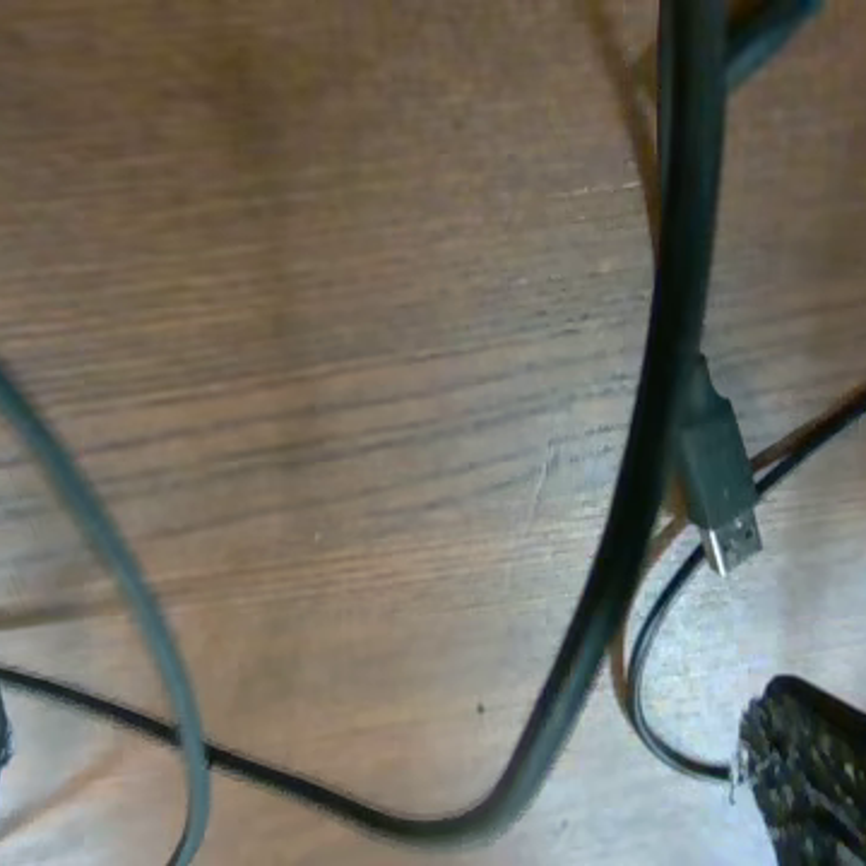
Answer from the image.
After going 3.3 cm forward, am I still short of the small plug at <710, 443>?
Yes

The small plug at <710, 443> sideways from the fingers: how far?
6.8 cm right

